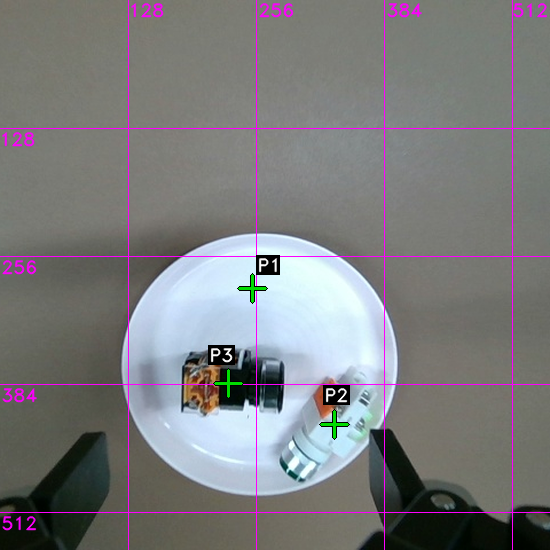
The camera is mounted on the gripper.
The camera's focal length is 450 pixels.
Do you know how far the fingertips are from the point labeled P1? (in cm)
15.0 centimetres
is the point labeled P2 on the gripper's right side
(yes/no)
yes
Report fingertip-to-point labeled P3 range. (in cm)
12.2 centimetres
